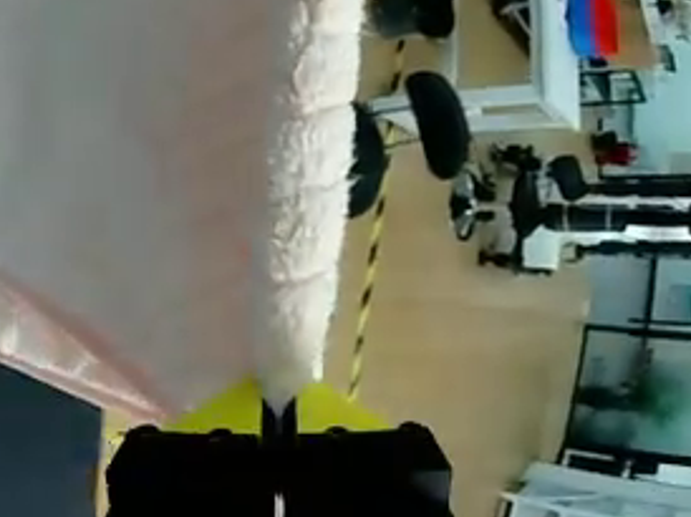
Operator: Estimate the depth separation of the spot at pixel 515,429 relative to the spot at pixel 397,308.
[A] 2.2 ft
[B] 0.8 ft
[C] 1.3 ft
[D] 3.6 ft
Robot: [D] 3.6 ft
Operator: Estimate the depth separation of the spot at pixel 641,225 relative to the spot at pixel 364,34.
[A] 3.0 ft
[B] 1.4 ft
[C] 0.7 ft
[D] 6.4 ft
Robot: [B] 1.4 ft
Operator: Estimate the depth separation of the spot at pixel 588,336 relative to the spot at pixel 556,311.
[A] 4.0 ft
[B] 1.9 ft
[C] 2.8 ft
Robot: [B] 1.9 ft
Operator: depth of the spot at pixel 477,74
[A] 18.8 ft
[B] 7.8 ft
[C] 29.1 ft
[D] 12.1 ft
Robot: [B] 7.8 ft
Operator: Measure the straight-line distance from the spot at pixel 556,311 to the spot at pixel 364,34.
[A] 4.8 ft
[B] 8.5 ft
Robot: [B] 8.5 ft
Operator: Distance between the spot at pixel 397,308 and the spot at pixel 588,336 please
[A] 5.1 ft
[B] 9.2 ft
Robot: [B] 9.2 ft
